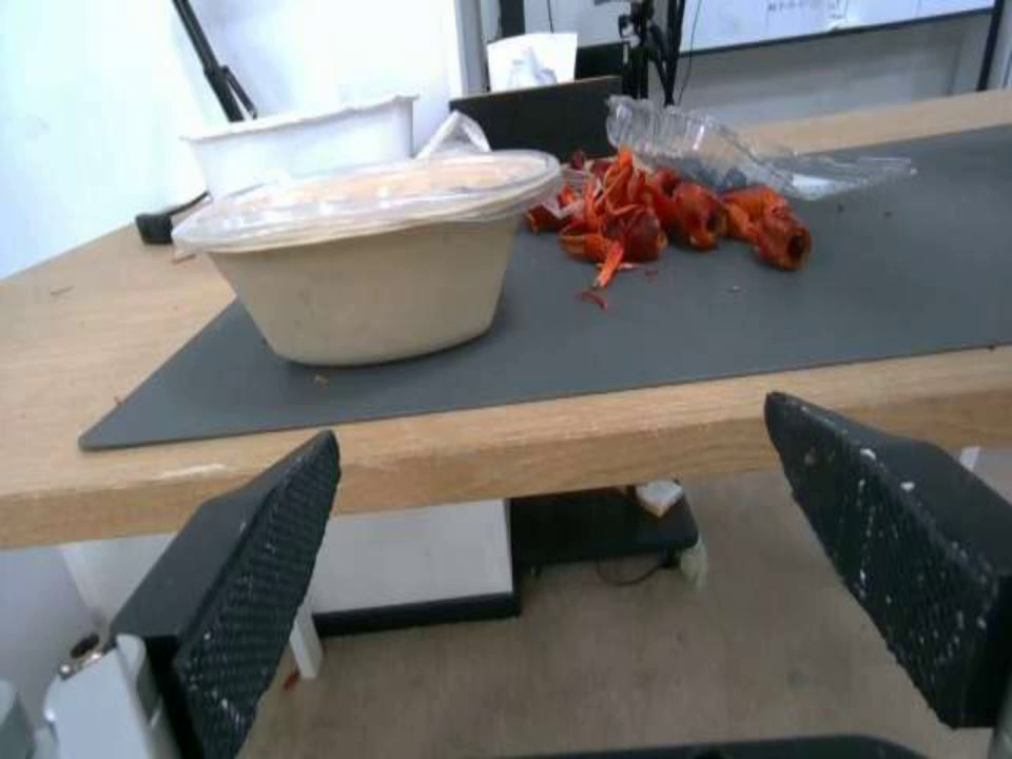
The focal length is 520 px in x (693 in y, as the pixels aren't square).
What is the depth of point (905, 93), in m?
2.575
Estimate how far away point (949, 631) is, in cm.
7.0
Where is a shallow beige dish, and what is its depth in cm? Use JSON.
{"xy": [343, 286], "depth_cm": 24.4}
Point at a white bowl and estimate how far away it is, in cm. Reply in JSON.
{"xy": [248, 154], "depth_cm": 42.5}
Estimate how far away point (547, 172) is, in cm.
26.8
